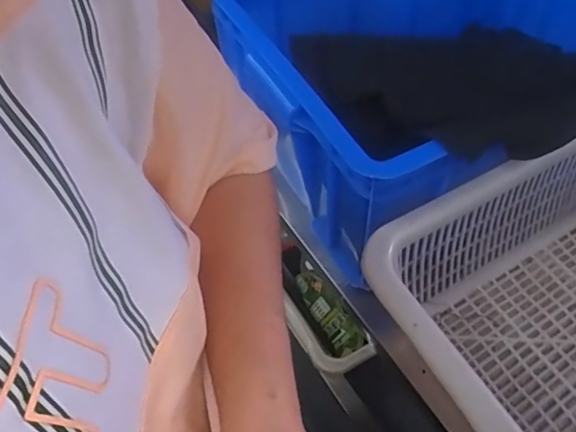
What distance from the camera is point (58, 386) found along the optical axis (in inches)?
6.42

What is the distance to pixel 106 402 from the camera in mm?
182

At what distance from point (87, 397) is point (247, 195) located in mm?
170

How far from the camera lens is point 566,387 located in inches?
18.30

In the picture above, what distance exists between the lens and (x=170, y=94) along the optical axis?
230 mm

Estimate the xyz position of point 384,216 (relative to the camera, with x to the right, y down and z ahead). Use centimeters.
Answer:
(8.4, 0.0, 42.9)

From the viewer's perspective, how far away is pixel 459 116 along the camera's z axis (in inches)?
16.30

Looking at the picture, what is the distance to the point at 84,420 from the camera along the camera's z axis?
171 millimetres

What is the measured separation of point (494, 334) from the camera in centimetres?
49.9

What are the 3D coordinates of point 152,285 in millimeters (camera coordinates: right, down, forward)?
(-55, 28, 212)

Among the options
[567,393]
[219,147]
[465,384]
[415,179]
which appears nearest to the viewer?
[219,147]

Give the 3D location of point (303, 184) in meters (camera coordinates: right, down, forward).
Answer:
(0.018, -0.035, 0.551)

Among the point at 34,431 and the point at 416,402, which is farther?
the point at 416,402

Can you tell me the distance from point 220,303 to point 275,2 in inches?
18.35

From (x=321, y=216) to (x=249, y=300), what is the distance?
0.313 meters

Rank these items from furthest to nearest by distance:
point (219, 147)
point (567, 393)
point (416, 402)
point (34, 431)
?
point (416, 402)
point (567, 393)
point (219, 147)
point (34, 431)

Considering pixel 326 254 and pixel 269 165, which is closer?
pixel 269 165

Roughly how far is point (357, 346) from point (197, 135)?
0.685 meters

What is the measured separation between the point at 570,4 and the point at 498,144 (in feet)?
1.733

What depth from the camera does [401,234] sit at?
0.421m

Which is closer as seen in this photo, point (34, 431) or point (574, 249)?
point (34, 431)

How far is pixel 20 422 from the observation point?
0.498 ft

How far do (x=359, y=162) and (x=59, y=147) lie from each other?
0.260 meters
